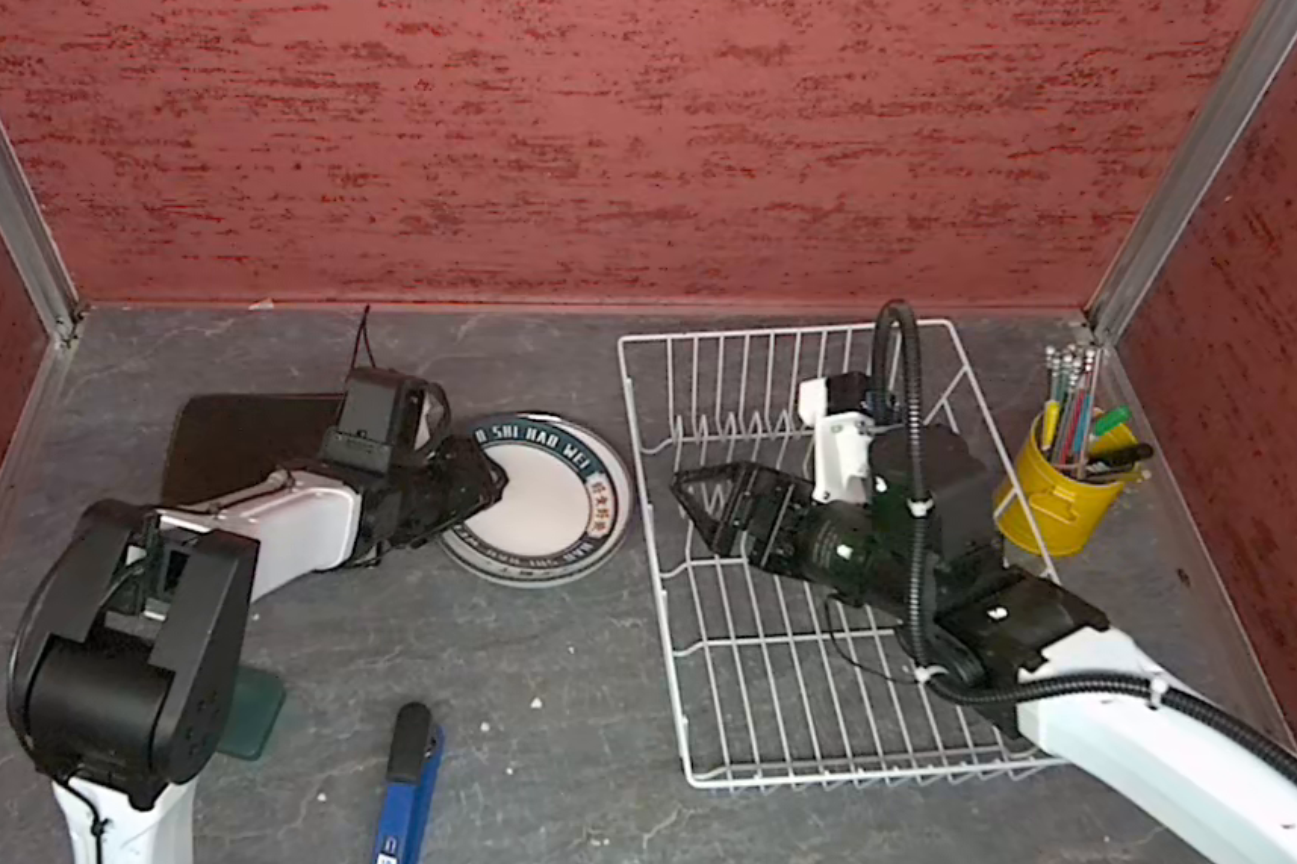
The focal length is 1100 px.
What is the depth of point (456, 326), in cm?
124.3
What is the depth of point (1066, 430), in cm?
98.9
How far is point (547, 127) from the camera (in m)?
1.091
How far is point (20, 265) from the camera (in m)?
1.202
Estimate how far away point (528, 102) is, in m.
1.065
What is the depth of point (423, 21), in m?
1.003
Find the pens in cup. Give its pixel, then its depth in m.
(1079, 438), 0.993 m
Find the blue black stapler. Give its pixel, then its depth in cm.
(418, 740), 87.2 cm
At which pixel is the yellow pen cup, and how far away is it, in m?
(1058, 513), 0.987 m
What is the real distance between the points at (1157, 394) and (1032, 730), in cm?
78.6
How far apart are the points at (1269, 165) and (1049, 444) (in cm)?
34.7
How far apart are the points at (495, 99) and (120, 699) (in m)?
0.713
